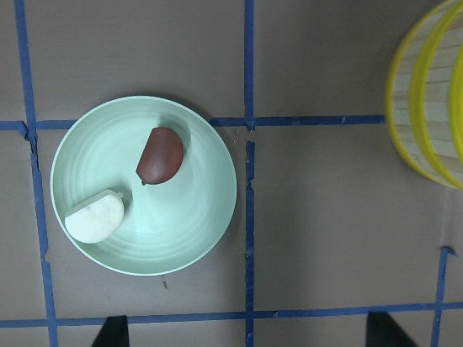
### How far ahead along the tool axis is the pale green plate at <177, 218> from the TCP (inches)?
11.6 inches

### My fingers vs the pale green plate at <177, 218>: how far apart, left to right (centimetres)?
left 5.8 centimetres

